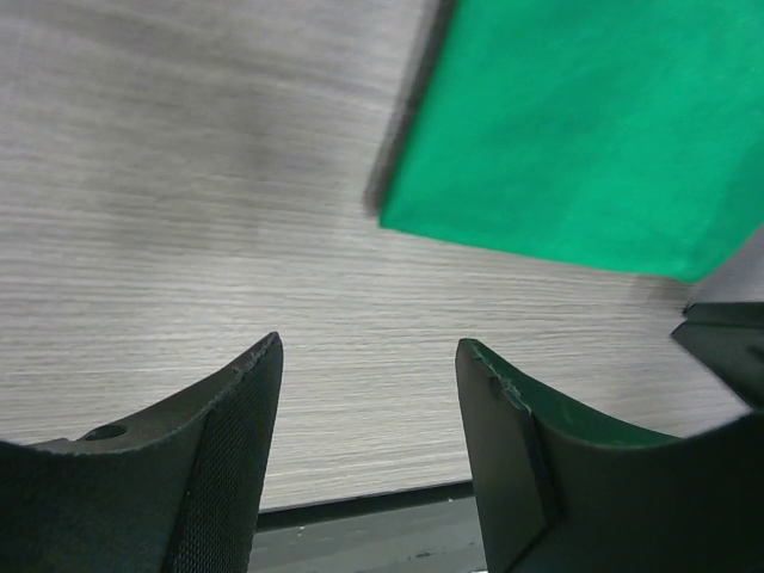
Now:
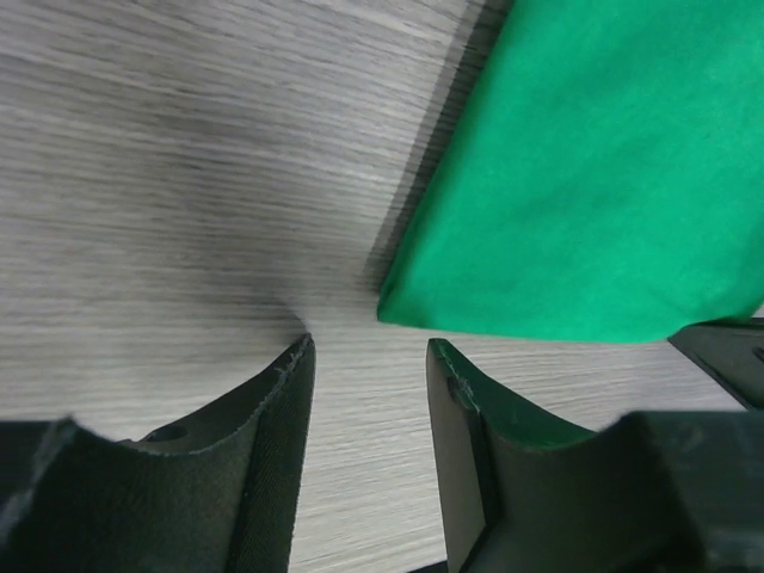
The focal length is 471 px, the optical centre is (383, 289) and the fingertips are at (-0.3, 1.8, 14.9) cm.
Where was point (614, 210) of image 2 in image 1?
[585, 136]
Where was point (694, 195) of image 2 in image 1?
[670, 126]
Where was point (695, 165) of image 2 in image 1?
[666, 97]
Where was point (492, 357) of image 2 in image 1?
[489, 277]
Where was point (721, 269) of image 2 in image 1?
[709, 202]
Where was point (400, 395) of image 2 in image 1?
[408, 305]
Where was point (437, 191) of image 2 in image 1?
[423, 117]
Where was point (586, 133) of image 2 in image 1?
[548, 65]
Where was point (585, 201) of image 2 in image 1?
[555, 126]
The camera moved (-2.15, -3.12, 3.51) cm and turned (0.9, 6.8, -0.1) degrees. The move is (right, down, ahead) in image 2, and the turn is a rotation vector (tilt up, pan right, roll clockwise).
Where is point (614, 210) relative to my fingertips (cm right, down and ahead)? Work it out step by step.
Match in image 1: (585, 136)
Lens distortion: small
Corrected for the turn = (585, 136) rotated by (-0.9, -6.8, 0.1) degrees = (521, 151)
Disparity in x = 521 - 614 = -93 px
Pixels from centre = 521 - 383 = 138 px
Depth = (focal length * move right - pixels from centre * move ahead) / disparity = (471 * (-2.15) - 138 * 3.51) / (-93) = (-1012.65 - 484.38) / (-93) = -1497.03 / (-93) = 16.1 cm
Right of the camera = (x - centre x) * depth / focal length = (614 - 383) * 16.1 / 471 = 7.9 cm
Down from the camera = (y - centre y) * depth / focal length = (210 - 289) * 16.1 / 471 = -2.7 cm
From the fingertips = (right, down, depth) - fingertips = (7.9, -2.7, 16.1) - (-0.3, 1.8, 14.9) = (8.2, -4.5, 1.2) cm
Would closing now pinch that exact spot? no
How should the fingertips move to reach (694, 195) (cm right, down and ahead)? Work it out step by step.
Match in image 1: (670, 126)
Lens distortion: small
Corrected for the turn = (670, 126) rotated by (-0.9, -6.8, 0.1) degrees = (597, 144)
Disparity in x = 597 - 694 = -97 px
Pixels from centre = 597 - 383 = 214 px
Depth = (focal length * move right - pixels from centre * move ahead) / disparity = (471 * (-2.15) - 214 * 3.51) / (-97) = (-1012.65 - 751.14) / (-97) = -1763.79 / (-97) = 18.2 cm
Right of the camera: about 12.2 cm
Down from the camera: about -3.7 cm
From the fingertips = (right, down, depth) - fingertips = (12.2, -3.7, 18.2) - (-0.3, 1.8, 14.9) = (12.5, -5.5, 3.3) cm
Would closing now pinch that exact spot? no
